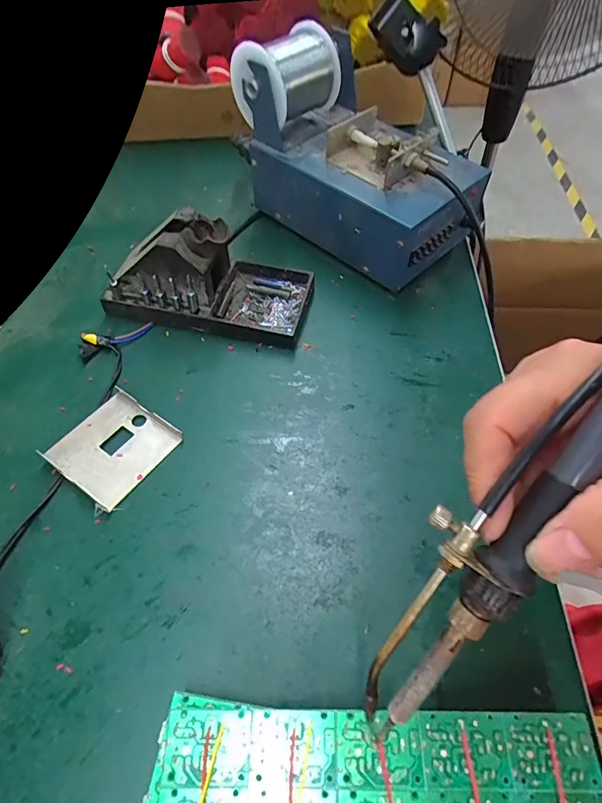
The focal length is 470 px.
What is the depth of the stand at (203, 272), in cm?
37.3
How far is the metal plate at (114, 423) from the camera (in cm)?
31.9
